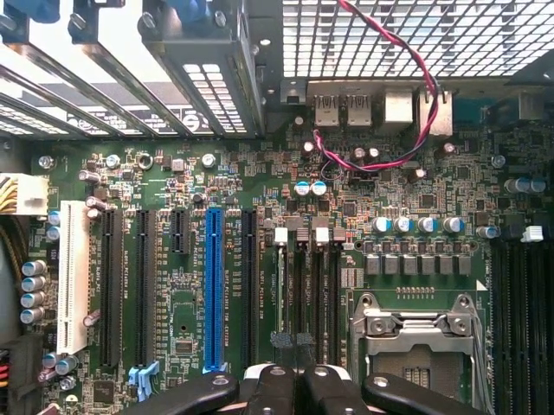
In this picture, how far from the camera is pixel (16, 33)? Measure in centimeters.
around 9.8 centimeters
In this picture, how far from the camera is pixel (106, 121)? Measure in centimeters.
around 17.8 centimeters
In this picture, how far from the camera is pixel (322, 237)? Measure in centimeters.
around 18.2 centimeters
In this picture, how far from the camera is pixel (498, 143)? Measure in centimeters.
around 20.1 centimeters
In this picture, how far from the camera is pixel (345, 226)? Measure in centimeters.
around 20.1 centimeters
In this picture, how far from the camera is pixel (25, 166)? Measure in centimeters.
around 20.6 centimeters
